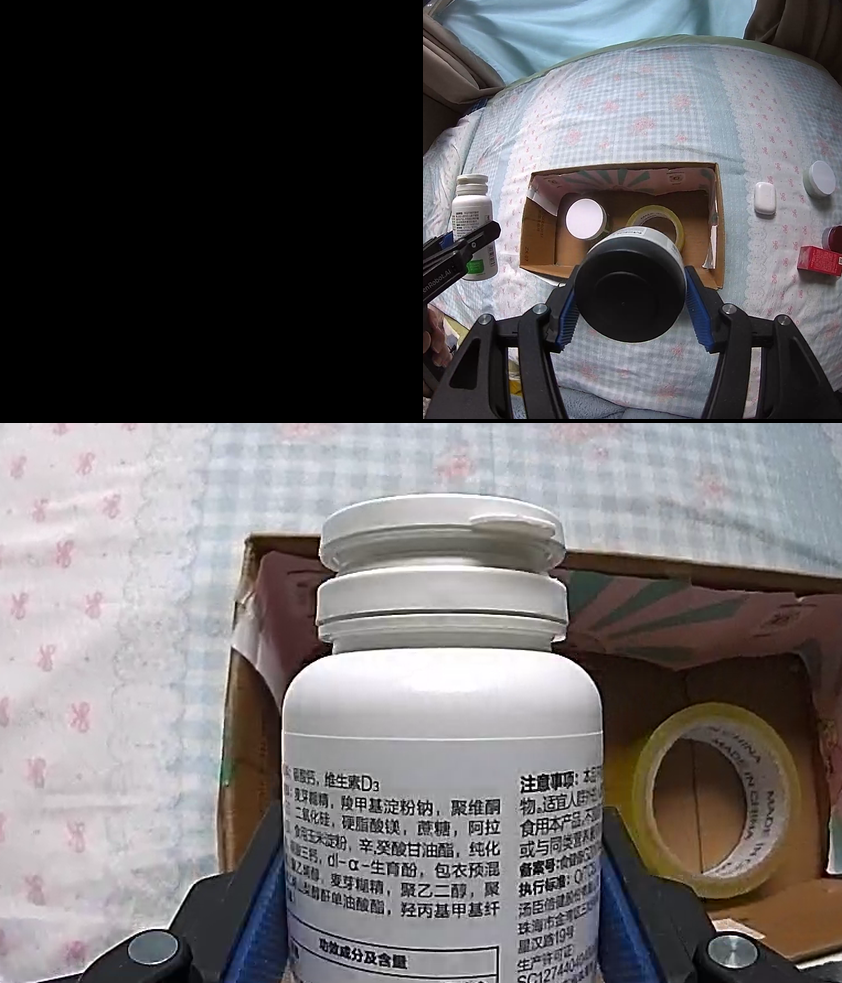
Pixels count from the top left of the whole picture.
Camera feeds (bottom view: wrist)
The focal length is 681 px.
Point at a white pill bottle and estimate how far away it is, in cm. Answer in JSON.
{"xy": [443, 858], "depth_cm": 7.7}
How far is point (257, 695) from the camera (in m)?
0.24
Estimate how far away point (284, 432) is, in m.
0.36
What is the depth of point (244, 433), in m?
0.36
